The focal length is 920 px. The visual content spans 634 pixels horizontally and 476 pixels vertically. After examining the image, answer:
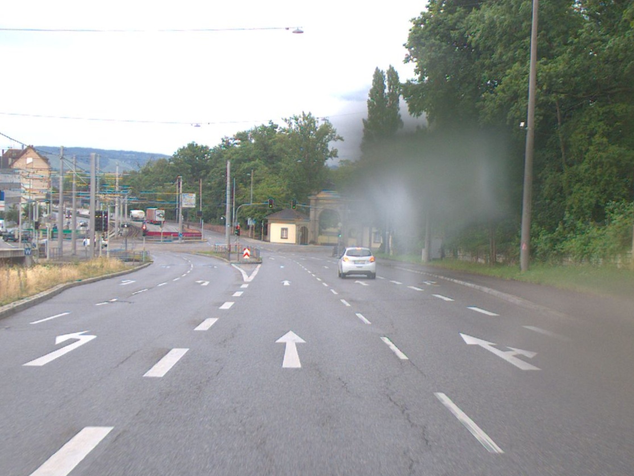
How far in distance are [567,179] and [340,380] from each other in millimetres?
35095

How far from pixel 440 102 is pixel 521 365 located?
4636cm

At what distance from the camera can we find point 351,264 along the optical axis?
1724 inches

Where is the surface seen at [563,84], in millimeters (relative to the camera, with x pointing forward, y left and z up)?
(42457, -11389, 6751)

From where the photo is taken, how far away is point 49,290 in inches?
1192

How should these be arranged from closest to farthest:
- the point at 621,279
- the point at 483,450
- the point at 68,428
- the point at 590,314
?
1. the point at 483,450
2. the point at 68,428
3. the point at 590,314
4. the point at 621,279

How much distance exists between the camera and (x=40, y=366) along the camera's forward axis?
39.7ft

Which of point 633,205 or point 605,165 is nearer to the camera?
point 633,205

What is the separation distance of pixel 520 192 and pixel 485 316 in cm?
2798

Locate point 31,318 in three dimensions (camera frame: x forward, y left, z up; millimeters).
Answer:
(20090, 6232, -1679)

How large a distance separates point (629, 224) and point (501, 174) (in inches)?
715

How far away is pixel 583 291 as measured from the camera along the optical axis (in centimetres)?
2902

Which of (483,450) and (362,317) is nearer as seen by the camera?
(483,450)

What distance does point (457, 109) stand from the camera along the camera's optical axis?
63.9m

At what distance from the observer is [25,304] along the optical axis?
2343 centimetres

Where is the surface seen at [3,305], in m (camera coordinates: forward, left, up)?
(20.82, 7.07, -1.46)

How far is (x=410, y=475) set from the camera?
21.0 feet

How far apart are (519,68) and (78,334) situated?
34029 mm

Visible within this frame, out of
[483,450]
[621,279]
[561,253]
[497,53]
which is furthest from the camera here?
[497,53]

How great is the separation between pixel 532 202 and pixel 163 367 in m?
40.0

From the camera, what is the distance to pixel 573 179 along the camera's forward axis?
43.9m

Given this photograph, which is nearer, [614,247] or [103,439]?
[103,439]

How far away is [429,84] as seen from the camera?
5778 cm
